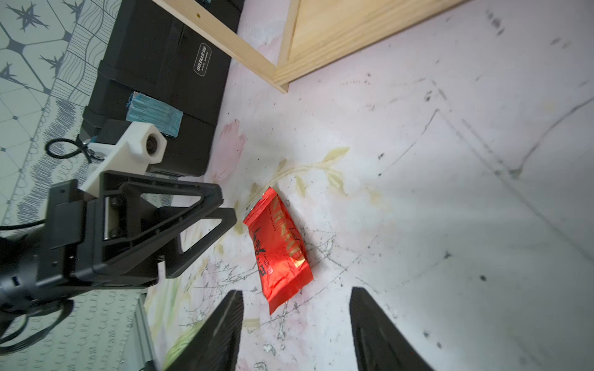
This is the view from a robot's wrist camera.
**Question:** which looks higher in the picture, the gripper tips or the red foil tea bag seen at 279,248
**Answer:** the red foil tea bag seen at 279,248

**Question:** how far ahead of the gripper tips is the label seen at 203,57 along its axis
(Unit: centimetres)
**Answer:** about 38.6 centimetres

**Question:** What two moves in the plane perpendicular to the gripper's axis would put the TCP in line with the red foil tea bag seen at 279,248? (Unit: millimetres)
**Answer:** left: 14 millimetres and down: 45 millimetres

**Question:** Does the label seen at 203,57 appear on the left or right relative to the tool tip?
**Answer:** left

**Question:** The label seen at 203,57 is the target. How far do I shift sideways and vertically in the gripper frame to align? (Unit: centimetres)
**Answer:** left: 17.6 centimetres and up: 10.9 centimetres

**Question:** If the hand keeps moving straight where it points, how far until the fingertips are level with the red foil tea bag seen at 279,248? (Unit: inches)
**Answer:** about 3.1 inches

